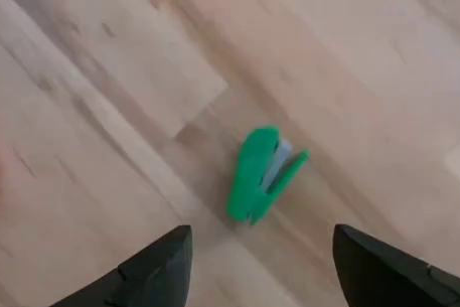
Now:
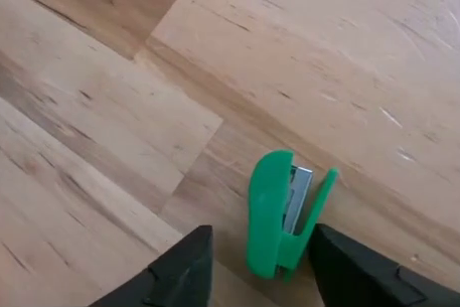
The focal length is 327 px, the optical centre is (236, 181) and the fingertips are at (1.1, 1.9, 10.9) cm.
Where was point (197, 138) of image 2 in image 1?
[203, 95]
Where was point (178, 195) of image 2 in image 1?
[178, 141]
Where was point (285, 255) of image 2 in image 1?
[256, 206]
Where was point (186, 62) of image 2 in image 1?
[206, 22]
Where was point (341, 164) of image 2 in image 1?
[315, 147]
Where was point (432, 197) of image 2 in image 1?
[376, 185]
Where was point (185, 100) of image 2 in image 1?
[198, 58]
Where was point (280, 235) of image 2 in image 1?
[256, 192]
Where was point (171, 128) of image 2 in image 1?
[182, 81]
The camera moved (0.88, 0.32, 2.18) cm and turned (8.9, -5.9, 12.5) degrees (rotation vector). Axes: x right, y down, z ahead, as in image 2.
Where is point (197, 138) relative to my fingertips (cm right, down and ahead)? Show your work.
Same point in image 1: (203, 95)
Lens distortion: small
Corrected for the turn = (203, 95) rotated by (-8.9, 5.9, -12.5) degrees = (225, 153)
Shift in x = 225 - 197 = 28 px
Pixels from centre = 225 - 236 = -11 px
Depth = (focal length * move right - pixels from centre * move ahead) / shift = (327 * 0.88 - (-11) * 2.18) / 28 = (287.76 - (-23.98)) / 28 = 311.74 / 28 = 11.1 cm
Right of the camera = (x - centre x) * depth / focal length = (197 - 236) * 11.1 / 327 = -1.3 cm
Down from the camera = (y - centre y) * depth / focal length = (138 - 181) * 11.1 / 327 = -1.5 cm
Offset = (right, down, depth) - fingertips = (-1.3, -1.5, 11.1) - (1.1, 1.9, 10.9) = (-2.4, -3.4, 0.2) cm
Between the fingers? no
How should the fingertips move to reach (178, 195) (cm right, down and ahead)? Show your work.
Same point in image 1: (178, 141)
Lens distortion: small
Corrected for the turn = (178, 141) rotated by (-8.9, 5.9, -12.5) degrees = (211, 201)
Shift in x = 211 - 178 = 33 px
Pixels from centre = 211 - 236 = -25 px
Depth = (focal length * move right - pixels from centre * move ahead) / shift = (327 * 0.88 - (-25) * 2.18) / 33 = (287.76 - (-54.5)) / 33 = 342.26 / 33 = 10.4 cm
Right of the camera = (x - centre x) * depth / focal length = (178 - 236) * 10.4 / 327 = -1.8 cm
Down from the camera = (y - centre y) * depth / focal length = (195 - 181) * 10.4 / 327 = 0.4 cm
Offset = (right, down, depth) - fingertips = (-1.8, 0.4, 10.4) - (1.1, 1.9, 10.9) = (-2.9, -1.5, -0.5) cm
Between the fingers? maybe
